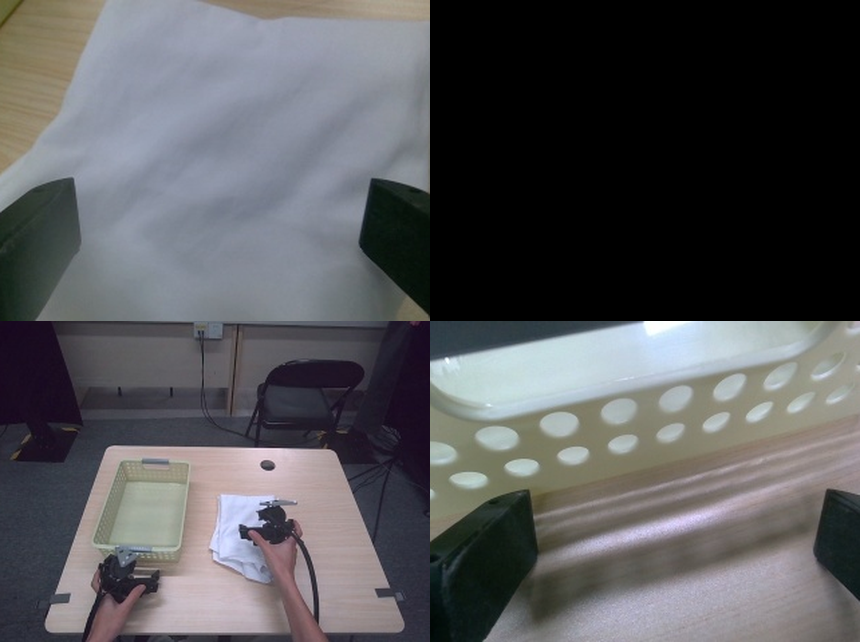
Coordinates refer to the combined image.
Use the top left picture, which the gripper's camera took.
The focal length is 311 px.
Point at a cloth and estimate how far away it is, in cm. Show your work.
Position in the image: (231, 142)
Opposite edges: (4, 171), (428, 171)
Size in pixels = 428 - 4 = 424 px
Actual size ≈ 17.7 cm
Depth = focal length × actual size / size in pixels = 311 × 17.7 / 424 = 13.0 cm
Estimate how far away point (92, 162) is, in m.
0.14
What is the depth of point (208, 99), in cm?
14.1
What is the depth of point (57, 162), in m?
0.14
